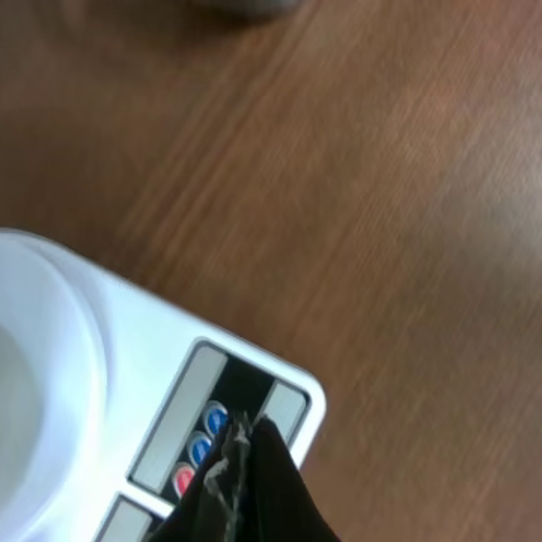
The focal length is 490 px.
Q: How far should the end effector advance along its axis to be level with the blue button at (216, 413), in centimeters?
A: 8.9 centimeters
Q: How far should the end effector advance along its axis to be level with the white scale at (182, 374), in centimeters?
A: 9.9 centimeters
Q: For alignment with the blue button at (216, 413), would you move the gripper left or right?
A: left
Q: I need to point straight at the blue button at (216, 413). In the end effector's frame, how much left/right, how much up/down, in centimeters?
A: 1.7 centimeters to the left, then 7.3 centimeters down
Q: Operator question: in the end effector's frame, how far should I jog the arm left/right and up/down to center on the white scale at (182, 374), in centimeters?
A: 3.2 centimeters to the left, then 6.0 centimeters down
